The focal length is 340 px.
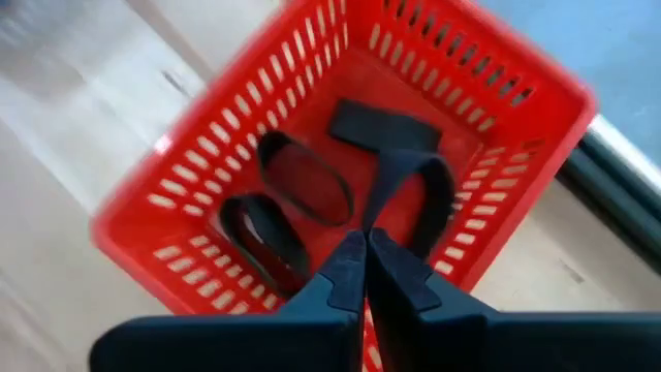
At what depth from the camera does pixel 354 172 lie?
17.0 centimetres

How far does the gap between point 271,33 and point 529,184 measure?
0.351 feet

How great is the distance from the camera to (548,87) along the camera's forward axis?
0.126 metres

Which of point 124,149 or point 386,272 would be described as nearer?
point 386,272

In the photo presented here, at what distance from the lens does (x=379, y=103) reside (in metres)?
0.174

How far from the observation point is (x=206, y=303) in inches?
4.72

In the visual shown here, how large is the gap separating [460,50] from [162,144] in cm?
12.3

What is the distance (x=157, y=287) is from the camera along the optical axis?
0.110 m

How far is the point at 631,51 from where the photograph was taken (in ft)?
0.618

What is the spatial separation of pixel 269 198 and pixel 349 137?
0.159ft

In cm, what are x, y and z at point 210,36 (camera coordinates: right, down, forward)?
(-6.9, -8.1, 18.1)

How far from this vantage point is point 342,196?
16.7 cm

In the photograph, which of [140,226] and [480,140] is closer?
[140,226]

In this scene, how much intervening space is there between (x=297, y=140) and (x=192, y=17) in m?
0.092

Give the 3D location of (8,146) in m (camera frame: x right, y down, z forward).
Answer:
(-0.168, -0.020, 0.171)

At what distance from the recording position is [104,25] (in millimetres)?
180

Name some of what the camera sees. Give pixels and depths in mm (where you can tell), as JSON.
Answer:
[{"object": "red basket", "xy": [186, 186], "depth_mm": 133}, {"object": "black rubber band", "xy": [384, 191]}]

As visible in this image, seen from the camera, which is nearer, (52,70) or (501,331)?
(501,331)
